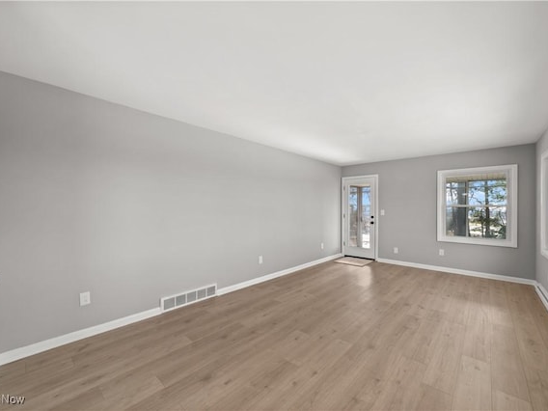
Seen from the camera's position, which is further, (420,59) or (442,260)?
(442,260)

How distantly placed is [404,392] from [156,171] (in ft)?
10.5

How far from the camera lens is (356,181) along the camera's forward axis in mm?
6327

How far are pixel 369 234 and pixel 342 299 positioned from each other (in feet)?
9.83

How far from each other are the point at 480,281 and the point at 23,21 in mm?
6337

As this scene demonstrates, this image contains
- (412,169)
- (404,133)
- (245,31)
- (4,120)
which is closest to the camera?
(245,31)

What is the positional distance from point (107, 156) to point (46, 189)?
604 mm

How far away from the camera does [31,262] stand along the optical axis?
229cm

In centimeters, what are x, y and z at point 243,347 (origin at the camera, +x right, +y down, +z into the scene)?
(-28, 132, 237)

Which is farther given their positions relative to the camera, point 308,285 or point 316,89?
point 308,285

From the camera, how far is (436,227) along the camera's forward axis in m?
5.11

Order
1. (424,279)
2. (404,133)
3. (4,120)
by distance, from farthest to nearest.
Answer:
(424,279) → (404,133) → (4,120)

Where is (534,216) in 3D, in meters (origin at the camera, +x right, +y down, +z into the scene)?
(4.32, 0.18, 4.12)

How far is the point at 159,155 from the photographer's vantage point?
3.14 meters

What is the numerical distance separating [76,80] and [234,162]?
2.08 m

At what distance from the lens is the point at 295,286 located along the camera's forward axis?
415 centimetres

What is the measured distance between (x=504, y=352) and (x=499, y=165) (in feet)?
11.9

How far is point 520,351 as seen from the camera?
223 centimetres

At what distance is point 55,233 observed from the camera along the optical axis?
241 cm

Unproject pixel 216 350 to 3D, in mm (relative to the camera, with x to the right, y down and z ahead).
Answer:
(-518, 1319, 2330)

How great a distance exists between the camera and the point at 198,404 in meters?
1.69

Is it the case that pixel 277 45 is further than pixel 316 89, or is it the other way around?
pixel 316 89

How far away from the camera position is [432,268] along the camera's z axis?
5.14 meters
